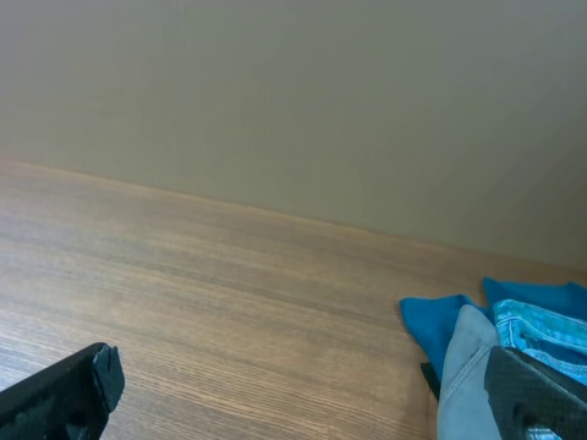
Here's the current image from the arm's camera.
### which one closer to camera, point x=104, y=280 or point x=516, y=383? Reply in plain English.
Point x=516, y=383 is the nearer one.

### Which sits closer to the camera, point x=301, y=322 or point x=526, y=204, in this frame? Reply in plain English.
Point x=301, y=322 is closer.

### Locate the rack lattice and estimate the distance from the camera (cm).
I don't see the rack lattice anywhere in the frame.

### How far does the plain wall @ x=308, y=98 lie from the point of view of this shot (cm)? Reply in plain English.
Depth: 55.7 centimeters.

